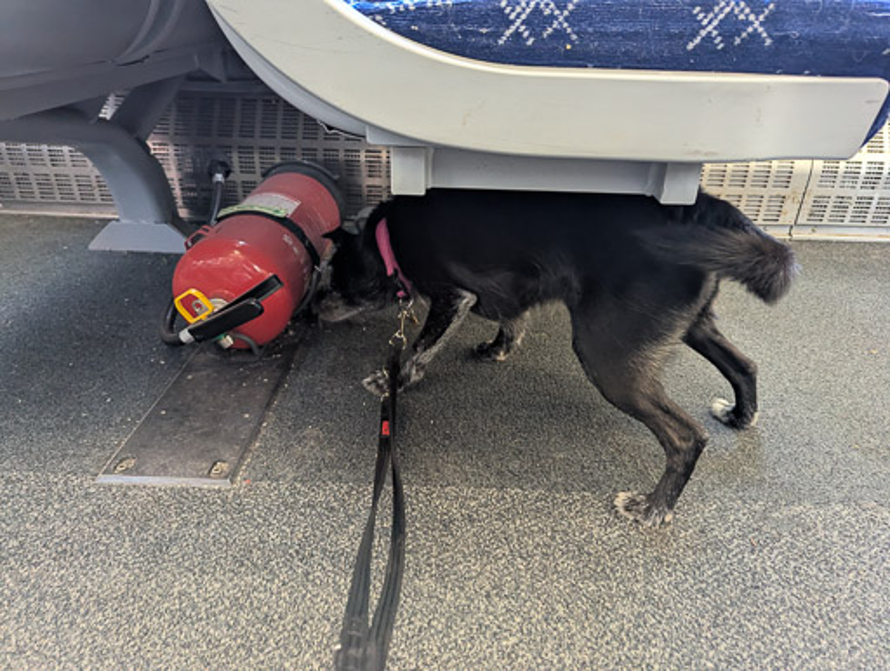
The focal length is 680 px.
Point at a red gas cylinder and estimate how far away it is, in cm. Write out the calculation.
Pixel: (261, 249)
Edges: (192, 320), (331, 176)
Span in pixels = sqrt((331 - 192)**2 + (320 - 176)**2) = 200 px
Physical span ~ 27.0 cm
Depth = focal length * physical span / span in pixels = 680 * 27.0 / 200 = 91.8 cm
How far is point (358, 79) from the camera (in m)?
0.541
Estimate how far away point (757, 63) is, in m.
0.530
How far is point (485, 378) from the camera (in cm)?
96.0
